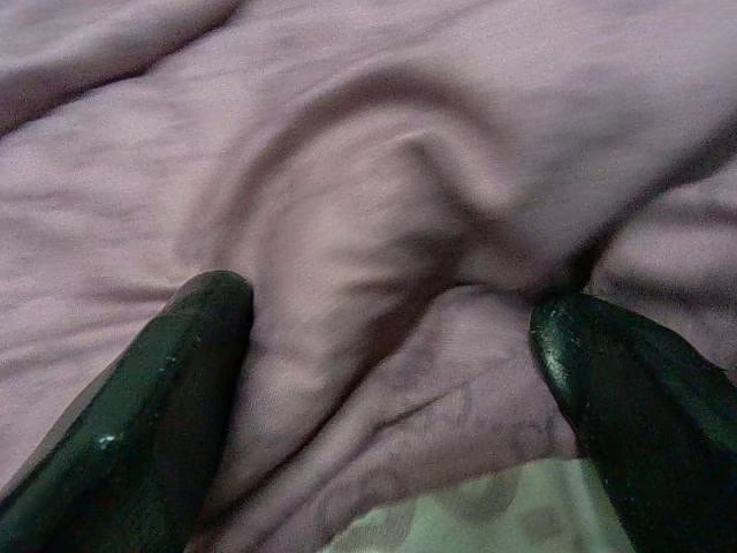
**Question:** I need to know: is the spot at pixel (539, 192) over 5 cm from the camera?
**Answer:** yes

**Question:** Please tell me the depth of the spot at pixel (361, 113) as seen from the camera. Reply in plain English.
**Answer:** It's about 8.9 cm away.

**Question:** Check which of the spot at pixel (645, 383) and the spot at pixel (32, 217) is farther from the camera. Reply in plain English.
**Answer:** Looks like the spot at pixel (32, 217).

